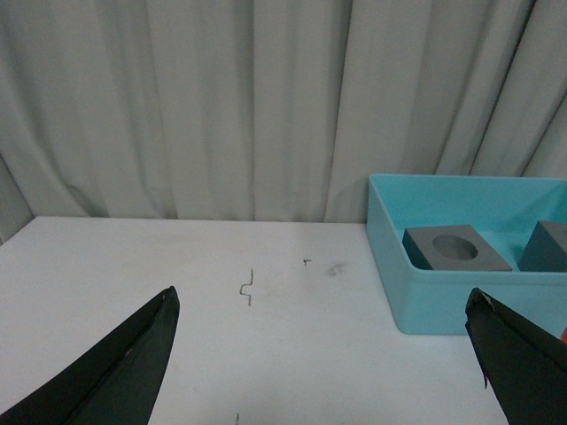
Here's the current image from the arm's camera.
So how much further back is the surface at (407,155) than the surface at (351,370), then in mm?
172 millimetres

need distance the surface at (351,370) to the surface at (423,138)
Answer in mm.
349 millimetres

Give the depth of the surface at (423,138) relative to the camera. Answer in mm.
528 millimetres

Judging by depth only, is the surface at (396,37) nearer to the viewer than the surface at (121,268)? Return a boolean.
true

